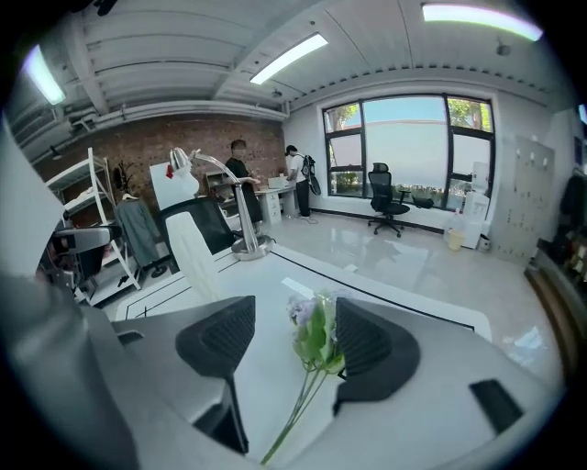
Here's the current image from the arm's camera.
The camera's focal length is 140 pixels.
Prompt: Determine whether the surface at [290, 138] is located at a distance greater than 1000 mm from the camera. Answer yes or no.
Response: Yes

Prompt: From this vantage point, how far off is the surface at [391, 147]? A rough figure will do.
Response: Somewhere near 216 cm.

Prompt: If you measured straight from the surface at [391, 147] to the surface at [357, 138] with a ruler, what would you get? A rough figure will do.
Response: 76 cm or so.

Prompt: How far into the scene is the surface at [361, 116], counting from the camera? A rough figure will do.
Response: Somewhere near 222 cm.

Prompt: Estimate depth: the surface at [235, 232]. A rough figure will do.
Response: Roughly 107 cm from the viewpoint.

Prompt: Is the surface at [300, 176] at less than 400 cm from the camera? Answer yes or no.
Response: Yes

